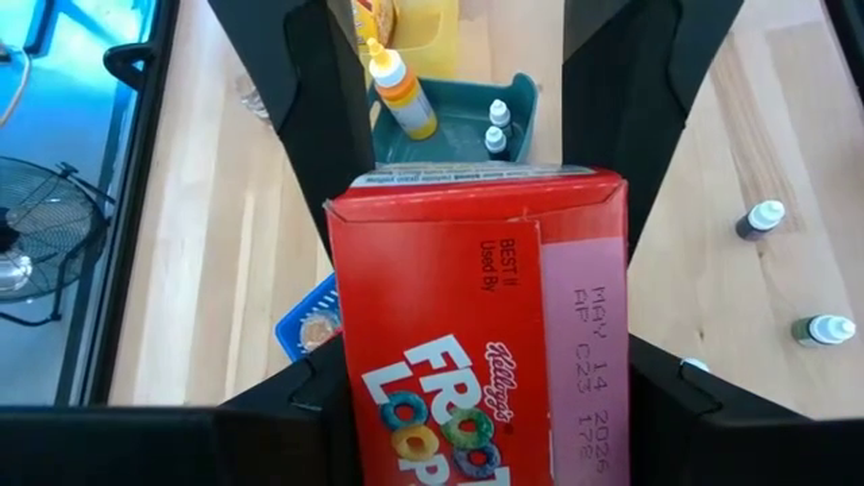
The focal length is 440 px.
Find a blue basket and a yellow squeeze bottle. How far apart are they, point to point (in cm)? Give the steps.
Blue basket: pixel (321, 299), depth ≈ 36.3 cm
Yellow squeeze bottle: pixel (397, 83), depth ≈ 35.9 cm
Offset in the image plane ≈ 18.9 cm
Depth offset = 36.3 − 35.9 = 0.4 cm
Total distance = √(offset in the image plane² + depth offset²) = √(18.9² + 0.4²) = 18.9 cm
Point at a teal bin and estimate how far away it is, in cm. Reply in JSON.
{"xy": [461, 100], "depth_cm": 41.8}
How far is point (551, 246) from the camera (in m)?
0.063
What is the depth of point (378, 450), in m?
0.070
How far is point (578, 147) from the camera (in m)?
0.084
